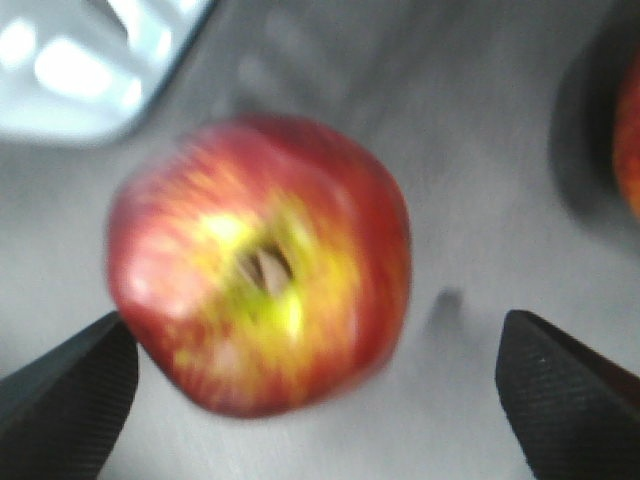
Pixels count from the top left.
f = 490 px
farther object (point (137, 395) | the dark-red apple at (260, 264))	point (137, 395)
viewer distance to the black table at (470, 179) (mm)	164
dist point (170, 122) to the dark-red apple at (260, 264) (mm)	86
